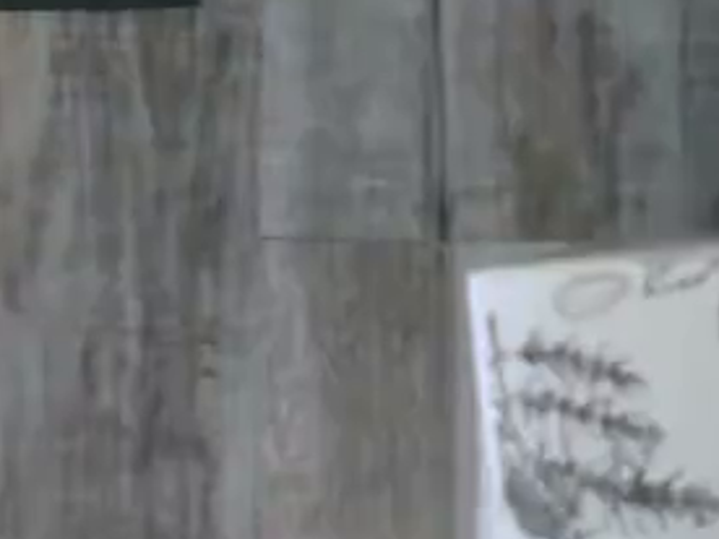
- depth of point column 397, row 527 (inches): 16.7
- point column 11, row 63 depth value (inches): 16.9
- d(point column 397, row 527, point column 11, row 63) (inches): 6.4
